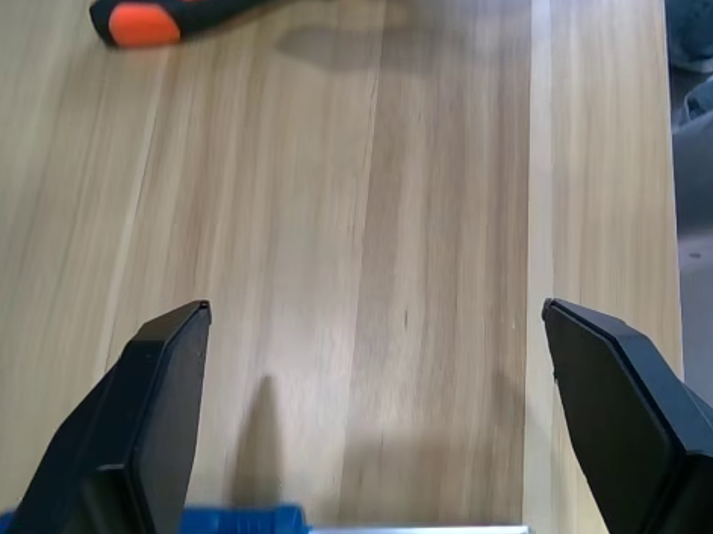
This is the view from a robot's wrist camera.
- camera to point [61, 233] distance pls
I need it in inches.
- Approx. 8.6 inches
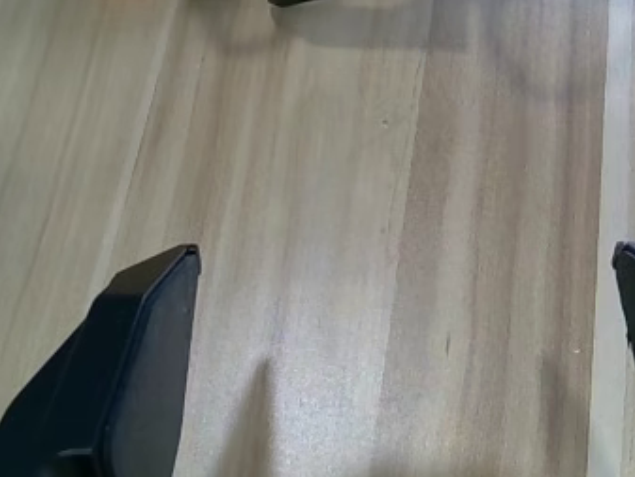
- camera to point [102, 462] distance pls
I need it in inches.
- Approx. 3.2 inches
